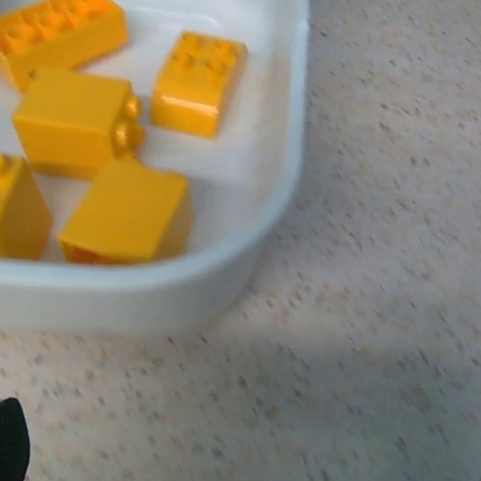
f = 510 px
How wide is the lego @ (194, 87), for grasping purposes? No need to be exact. approx. 34 millimetres
Along the viewing direction, how far away is the lego @ (194, 87)? No need to be exact. approx. 228 millimetres
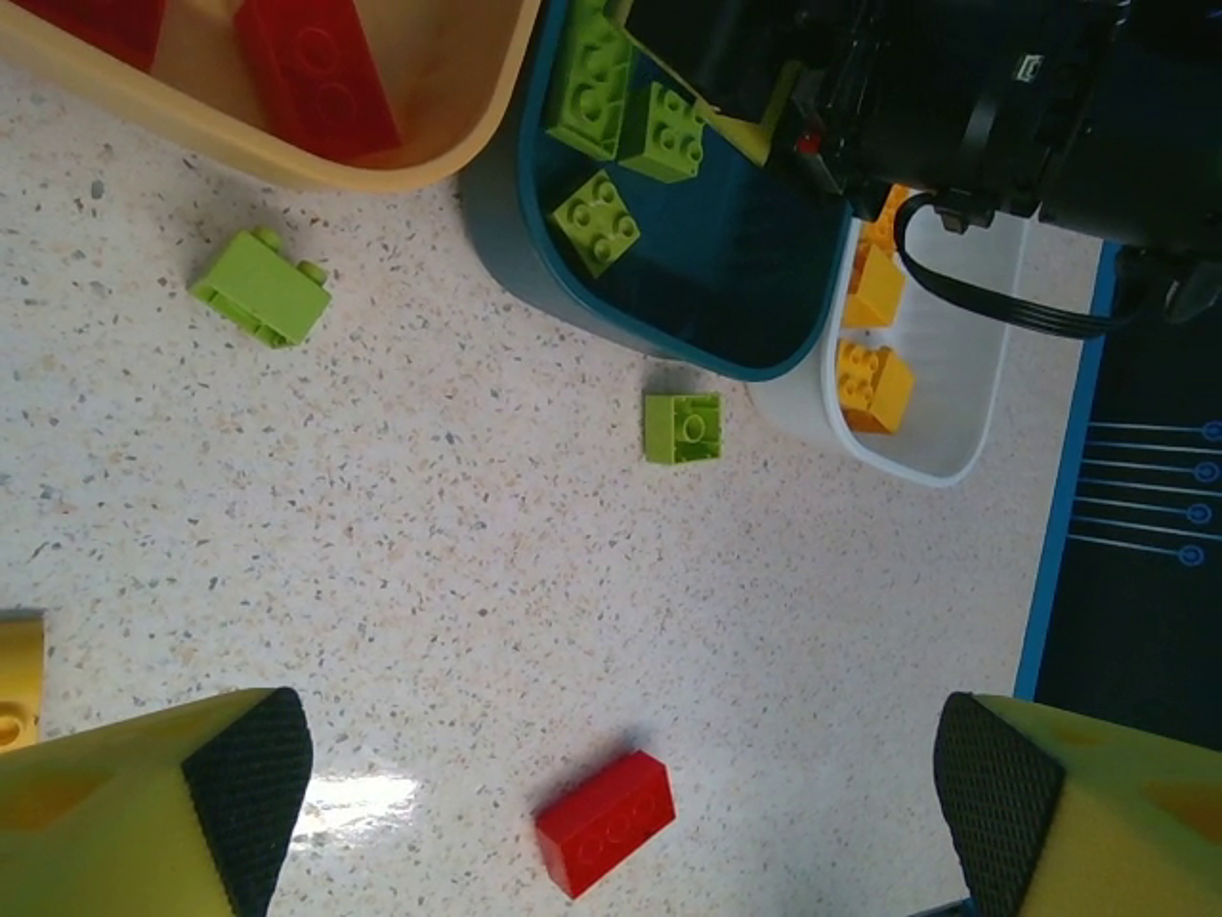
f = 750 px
How wide is the red lego @ (621, 807), for grasping purposes? No need to be exact. approx. 38 millimetres
Along the viewing direction, how far away is the red lego @ (621, 807)? No need to be exact. approx. 338 millimetres
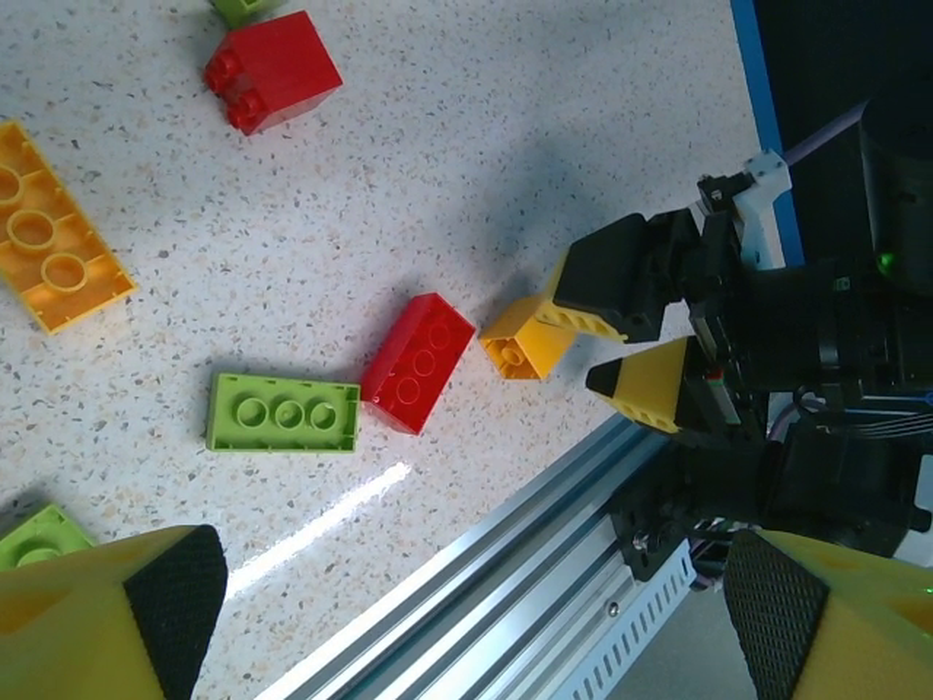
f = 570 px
How wide is the green lego @ (267, 414), for grasping purposes? No need to be exact. approx. 30 millimetres
Along the viewing direction, how far away is the red lego @ (273, 72)? No need to be exact. approx. 224 millimetres
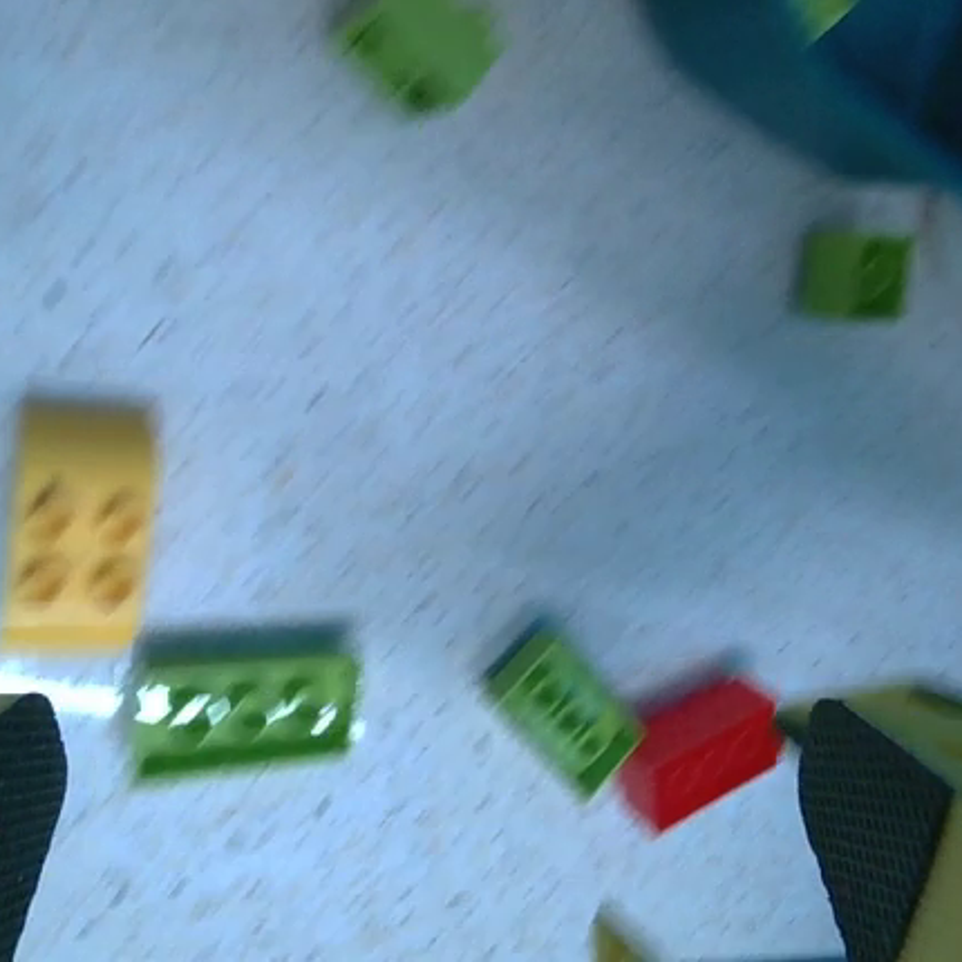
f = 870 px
How wide is the small red plastic cube brick @ (714, 739), for grasping purposes? No need to be exact. approx. 36 millimetres
Along the viewing direction, how far away is the small red plastic cube brick @ (714, 739)? No need to be exact. approx. 317 millimetres
